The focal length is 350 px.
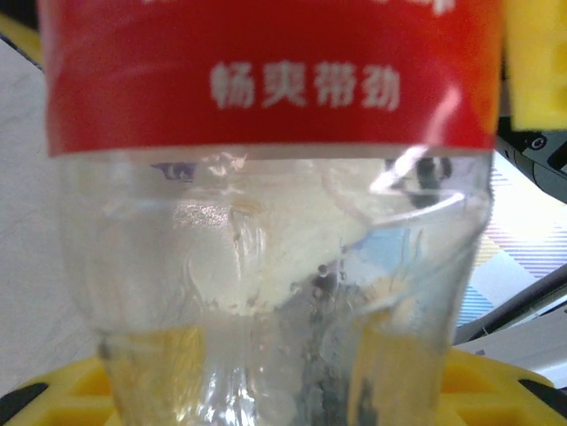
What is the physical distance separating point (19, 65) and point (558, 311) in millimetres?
793

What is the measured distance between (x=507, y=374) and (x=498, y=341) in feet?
1.117

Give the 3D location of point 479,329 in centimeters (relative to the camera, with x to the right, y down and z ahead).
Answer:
(35.1, 20.1, 60.0)

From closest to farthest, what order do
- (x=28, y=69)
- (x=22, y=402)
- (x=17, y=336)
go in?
(x=22, y=402) < (x=17, y=336) < (x=28, y=69)

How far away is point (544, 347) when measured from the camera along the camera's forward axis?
0.311 m

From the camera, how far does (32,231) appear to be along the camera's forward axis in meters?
0.378

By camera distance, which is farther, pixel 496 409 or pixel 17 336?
pixel 17 336

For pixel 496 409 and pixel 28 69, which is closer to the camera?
pixel 496 409

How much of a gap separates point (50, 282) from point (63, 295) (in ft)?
0.063

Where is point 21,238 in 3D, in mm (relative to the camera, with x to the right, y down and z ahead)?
(-272, 26, 365)

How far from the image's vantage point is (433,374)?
7.0cm

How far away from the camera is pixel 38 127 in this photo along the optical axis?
19.18 inches

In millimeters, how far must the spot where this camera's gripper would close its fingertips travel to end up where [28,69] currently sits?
677

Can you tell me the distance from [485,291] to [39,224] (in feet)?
2.195

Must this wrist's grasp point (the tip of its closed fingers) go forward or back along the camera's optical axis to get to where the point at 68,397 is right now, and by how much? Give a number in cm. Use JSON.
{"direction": "back", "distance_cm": 3.4}

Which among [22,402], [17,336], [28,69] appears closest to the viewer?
[22,402]

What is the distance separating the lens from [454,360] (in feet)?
0.232

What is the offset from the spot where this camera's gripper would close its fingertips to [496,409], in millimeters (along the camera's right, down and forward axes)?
(36, -3, -35)

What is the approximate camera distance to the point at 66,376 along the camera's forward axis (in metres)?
0.065

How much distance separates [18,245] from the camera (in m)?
0.357

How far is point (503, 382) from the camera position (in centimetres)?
6.2

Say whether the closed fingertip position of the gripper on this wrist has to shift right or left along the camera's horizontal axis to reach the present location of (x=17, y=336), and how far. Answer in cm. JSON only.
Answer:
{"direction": "left", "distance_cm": 23.1}

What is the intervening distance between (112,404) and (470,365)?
6.8 centimetres

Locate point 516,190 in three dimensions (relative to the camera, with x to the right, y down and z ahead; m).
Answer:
(0.326, -0.032, 0.471)

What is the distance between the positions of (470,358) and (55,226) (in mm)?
441

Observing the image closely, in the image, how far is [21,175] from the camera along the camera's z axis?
1.368ft
